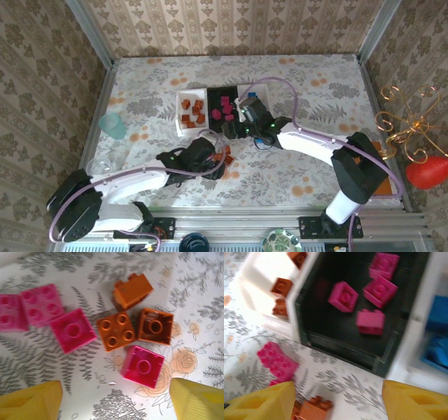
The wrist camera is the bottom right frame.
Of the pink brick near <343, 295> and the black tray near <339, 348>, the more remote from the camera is the pink brick.
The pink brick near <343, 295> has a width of 3.9 cm.
